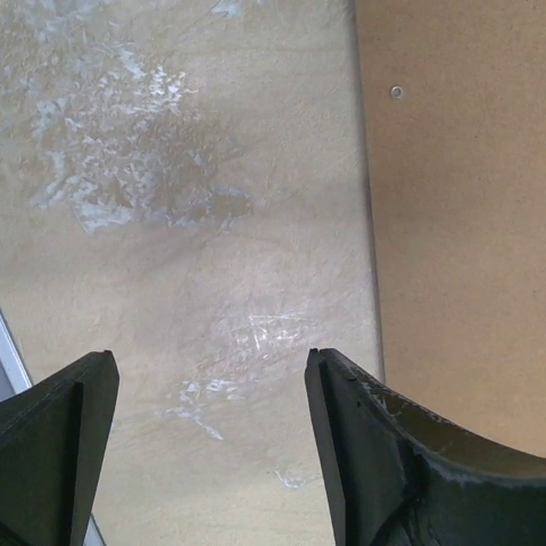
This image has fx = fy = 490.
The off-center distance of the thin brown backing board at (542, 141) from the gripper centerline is 124 millimetres right.
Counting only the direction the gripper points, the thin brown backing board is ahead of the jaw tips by 83 millimetres.
